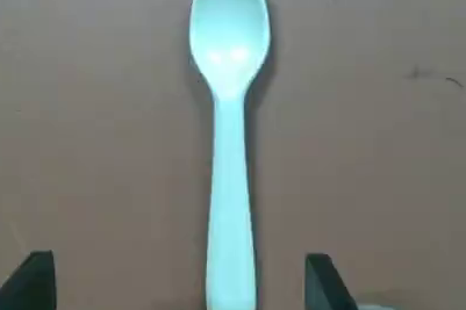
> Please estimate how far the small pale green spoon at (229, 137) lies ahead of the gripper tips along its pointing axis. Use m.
0.033 m
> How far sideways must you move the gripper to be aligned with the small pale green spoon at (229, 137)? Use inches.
right by 0.7 in
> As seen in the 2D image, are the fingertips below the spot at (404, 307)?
no
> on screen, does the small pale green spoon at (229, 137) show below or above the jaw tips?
above
